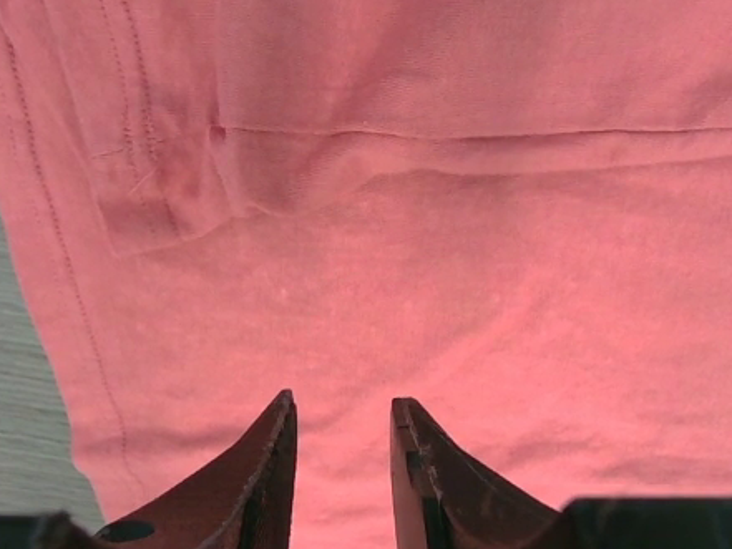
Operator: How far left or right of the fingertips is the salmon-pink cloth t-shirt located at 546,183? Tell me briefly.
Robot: Maybe 5.6cm to the right.
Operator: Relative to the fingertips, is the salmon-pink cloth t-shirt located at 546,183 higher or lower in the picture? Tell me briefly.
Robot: In the picture, the salmon-pink cloth t-shirt located at 546,183 appears higher than the fingertips.
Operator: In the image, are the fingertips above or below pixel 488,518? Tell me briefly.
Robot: In the image, the fingertips are above pixel 488,518.
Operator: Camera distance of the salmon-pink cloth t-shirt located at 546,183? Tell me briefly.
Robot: 18.5cm from the camera.
